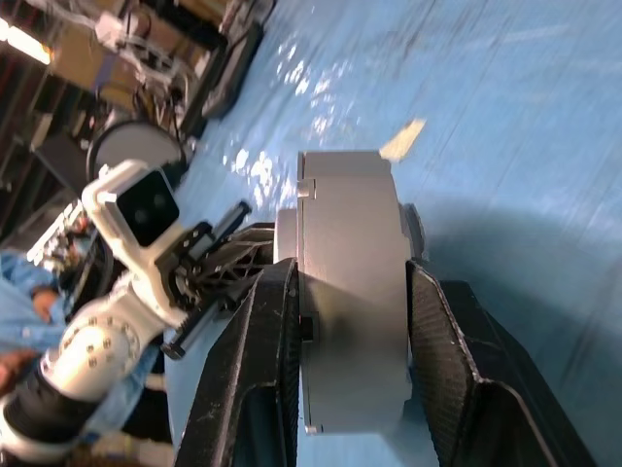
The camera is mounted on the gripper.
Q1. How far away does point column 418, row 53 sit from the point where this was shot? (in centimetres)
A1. about 23.8 cm

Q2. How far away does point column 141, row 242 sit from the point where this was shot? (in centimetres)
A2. about 23.7 cm

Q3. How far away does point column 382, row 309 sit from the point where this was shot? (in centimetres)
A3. about 8.7 cm

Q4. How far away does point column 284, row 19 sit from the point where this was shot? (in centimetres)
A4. about 60.2 cm

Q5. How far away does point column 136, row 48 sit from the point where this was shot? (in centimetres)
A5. about 80.2 cm

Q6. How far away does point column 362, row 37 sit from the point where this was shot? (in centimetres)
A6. about 32.2 cm

